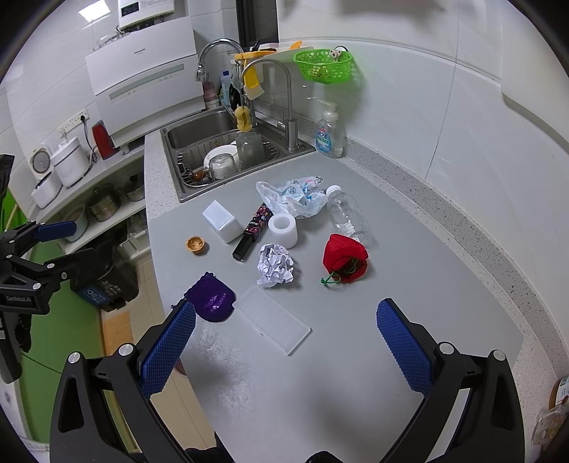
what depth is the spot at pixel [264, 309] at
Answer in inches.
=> approx. 11.9in
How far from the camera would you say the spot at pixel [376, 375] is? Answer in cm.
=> approx. 23.1cm
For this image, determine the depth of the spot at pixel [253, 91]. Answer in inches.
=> approx. 19.6in
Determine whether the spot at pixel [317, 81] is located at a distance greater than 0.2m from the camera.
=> yes
